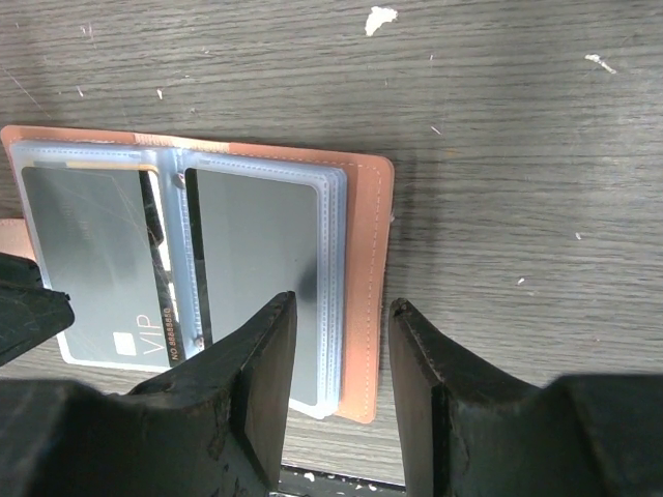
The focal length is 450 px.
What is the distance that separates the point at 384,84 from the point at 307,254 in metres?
0.061

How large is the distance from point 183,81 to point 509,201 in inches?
4.69

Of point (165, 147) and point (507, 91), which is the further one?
point (165, 147)

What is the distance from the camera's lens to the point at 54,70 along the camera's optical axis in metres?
0.173

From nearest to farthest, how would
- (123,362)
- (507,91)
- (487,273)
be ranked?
(507,91), (487,273), (123,362)

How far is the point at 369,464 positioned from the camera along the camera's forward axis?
7.95 inches

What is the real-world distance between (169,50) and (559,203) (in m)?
0.141

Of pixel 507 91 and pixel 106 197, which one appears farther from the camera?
pixel 106 197

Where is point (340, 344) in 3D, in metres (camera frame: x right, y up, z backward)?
(0.003, -0.036, -0.166)

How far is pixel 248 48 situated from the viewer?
0.490ft

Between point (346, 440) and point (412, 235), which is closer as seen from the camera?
point (412, 235)

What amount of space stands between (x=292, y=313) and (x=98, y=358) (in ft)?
0.355

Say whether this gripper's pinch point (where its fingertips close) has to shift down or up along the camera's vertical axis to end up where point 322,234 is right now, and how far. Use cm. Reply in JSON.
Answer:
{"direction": "up", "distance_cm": 2.5}

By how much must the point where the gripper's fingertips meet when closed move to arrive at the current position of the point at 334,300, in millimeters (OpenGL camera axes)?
(-2, 1, -9)

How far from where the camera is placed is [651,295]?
0.462ft

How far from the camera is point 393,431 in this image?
0.191 m

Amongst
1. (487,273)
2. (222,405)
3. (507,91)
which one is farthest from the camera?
(487,273)

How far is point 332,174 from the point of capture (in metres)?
0.141

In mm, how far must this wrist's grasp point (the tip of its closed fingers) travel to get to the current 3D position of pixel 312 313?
16

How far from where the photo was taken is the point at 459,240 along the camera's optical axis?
0.153 meters

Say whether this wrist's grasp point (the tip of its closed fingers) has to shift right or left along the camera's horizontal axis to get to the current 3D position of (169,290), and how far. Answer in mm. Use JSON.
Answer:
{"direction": "left", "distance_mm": 66}

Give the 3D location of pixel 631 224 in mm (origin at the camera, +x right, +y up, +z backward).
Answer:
(94, 8, -135)

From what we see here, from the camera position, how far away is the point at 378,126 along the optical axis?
0.147 metres

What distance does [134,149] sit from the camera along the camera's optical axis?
16.1 centimetres

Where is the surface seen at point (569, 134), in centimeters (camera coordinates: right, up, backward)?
(7.1, 3.4, -13.1)

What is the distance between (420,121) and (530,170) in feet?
0.125

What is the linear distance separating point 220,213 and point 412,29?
0.284 feet
